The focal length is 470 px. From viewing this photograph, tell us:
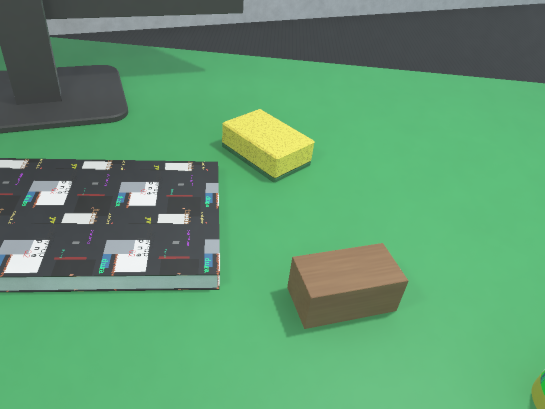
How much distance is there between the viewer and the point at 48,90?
60.1cm

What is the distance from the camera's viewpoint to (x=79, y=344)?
35.1cm

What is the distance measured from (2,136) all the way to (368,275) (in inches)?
18.26

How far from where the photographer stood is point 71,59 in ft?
2.442

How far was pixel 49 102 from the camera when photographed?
61.1 centimetres

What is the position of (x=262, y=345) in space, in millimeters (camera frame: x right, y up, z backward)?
(-8, -110, -366)

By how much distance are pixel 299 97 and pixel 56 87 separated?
34.1 centimetres

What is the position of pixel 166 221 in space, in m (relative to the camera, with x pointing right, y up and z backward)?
(-0.100, -0.016, -0.437)

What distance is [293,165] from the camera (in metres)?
0.540

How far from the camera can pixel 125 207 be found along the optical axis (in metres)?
0.447

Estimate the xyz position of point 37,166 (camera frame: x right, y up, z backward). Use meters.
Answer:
(-0.248, 0.040, -0.485)

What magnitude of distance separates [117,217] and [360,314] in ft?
0.779

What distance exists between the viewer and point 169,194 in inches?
18.46

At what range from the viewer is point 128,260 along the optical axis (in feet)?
1.296

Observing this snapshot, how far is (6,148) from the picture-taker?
0.538 metres

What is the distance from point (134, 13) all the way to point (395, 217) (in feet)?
1.385
